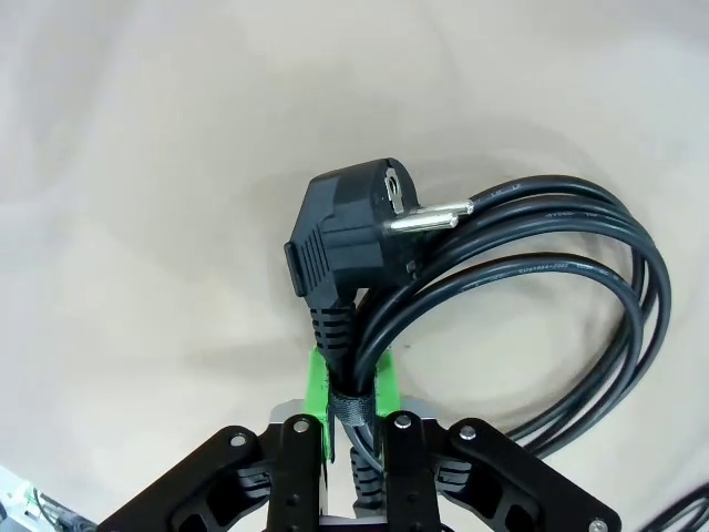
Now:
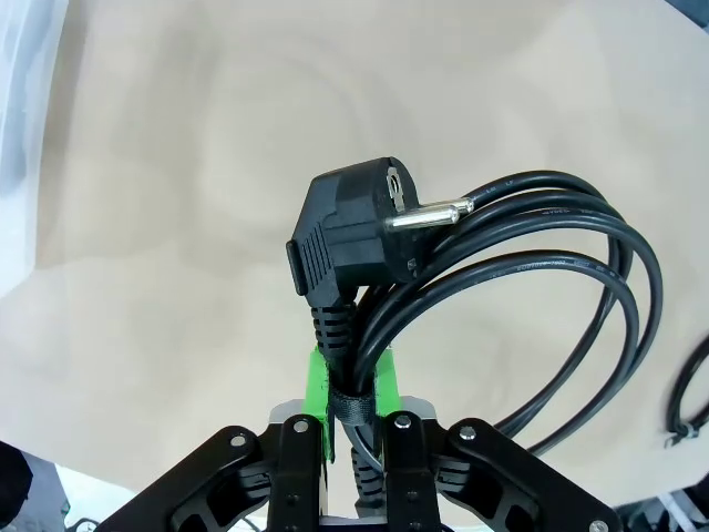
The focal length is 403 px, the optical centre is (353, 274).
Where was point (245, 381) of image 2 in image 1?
[119, 420]
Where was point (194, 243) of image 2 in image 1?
[68, 212]
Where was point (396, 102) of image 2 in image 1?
[482, 70]
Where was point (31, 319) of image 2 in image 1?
out of view
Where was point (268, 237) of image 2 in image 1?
[178, 239]
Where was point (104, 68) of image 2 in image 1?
out of view
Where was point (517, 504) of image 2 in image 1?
on the gripper
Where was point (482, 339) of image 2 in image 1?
hidden
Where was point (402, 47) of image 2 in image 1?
out of view
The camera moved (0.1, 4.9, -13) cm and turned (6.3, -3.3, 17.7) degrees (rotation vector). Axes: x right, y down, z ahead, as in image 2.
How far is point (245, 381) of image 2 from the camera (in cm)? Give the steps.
In image 1: (119, 420)
Lens distortion: too large to triangulate
Depth ≈ 31.4 cm
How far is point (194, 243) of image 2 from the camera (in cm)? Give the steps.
In image 1: (68, 212)
Lens distortion: too large to triangulate
Depth ≈ 28.0 cm
